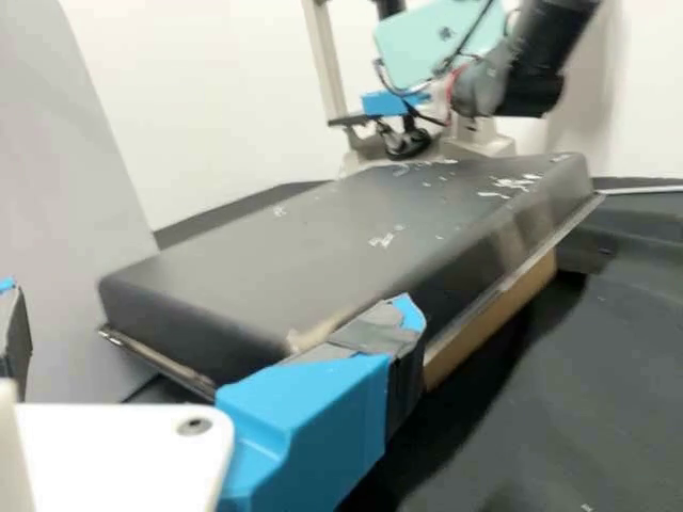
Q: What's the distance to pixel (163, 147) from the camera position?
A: about 1126 mm
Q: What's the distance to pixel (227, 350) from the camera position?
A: about 267 mm
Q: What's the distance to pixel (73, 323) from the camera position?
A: about 400 mm
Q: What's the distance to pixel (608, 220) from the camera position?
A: about 534 mm
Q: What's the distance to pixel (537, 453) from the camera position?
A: about 269 mm
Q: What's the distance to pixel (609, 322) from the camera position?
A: about 363 mm
